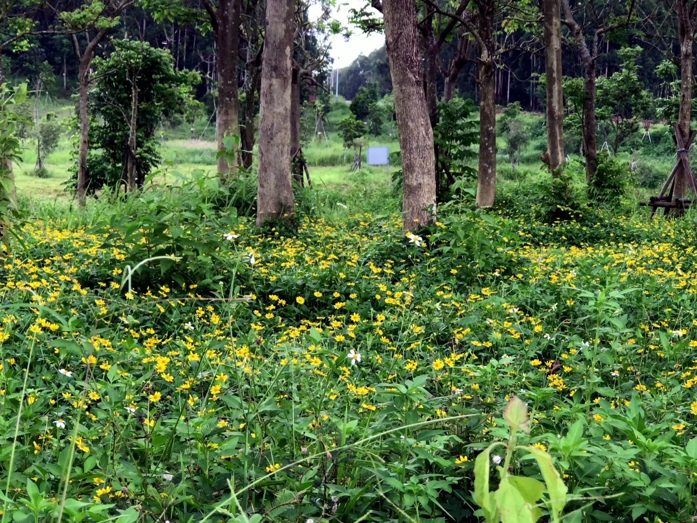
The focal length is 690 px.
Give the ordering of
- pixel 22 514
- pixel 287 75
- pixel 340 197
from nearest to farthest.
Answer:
pixel 22 514 < pixel 287 75 < pixel 340 197

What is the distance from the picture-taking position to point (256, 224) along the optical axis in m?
8.84

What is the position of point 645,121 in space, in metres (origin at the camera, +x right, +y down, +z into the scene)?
(21.59, -10.17, 49.42)

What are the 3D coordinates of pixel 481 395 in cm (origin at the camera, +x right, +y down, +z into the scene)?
(49, 50, 253)

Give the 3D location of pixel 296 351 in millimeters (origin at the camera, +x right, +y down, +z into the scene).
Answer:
(-222, 384, 2934)

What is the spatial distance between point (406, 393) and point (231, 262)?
10.4ft

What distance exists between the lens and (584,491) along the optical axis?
1811 mm

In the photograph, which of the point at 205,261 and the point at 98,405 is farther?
the point at 205,261

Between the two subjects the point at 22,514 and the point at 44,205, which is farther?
the point at 44,205

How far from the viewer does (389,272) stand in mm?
5168

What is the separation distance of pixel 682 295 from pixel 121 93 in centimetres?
1726

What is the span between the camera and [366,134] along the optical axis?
45.8 meters

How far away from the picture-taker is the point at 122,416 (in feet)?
8.06

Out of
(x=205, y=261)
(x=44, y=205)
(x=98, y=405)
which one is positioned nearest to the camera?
(x=98, y=405)

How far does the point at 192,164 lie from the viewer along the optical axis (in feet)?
118

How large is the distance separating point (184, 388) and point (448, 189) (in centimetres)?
1084

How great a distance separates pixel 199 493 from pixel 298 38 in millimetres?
21651

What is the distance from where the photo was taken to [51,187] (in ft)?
87.5

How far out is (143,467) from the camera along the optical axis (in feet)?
7.08

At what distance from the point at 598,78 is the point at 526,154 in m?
9.14

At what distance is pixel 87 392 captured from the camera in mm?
2535

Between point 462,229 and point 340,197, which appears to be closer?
point 462,229

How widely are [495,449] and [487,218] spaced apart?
13.5 feet
